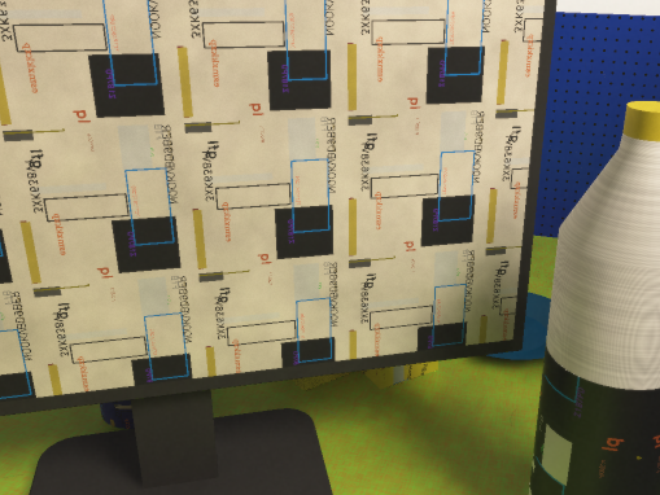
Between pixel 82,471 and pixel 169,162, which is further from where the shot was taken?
Pixel 82,471 is further away.
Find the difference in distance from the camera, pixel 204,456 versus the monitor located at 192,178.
Looks like 9.5 centimetres.
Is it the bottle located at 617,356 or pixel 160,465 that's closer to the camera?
The bottle located at 617,356 is nearer the lens.
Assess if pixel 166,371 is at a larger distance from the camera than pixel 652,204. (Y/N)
Y
